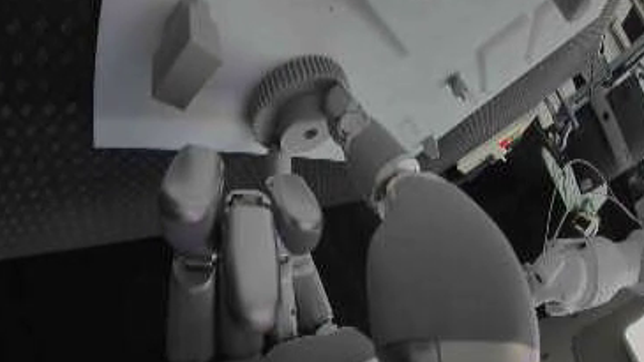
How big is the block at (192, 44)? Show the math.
Real size ≈ 3.0 cm
Edge pixels: (171, 105), (207, 3)
Apparent size = sqrt((207 - 171)^2 + (105 - 3)^2) = 108 px
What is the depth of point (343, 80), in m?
0.124
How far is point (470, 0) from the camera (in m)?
0.108
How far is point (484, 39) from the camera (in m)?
0.155
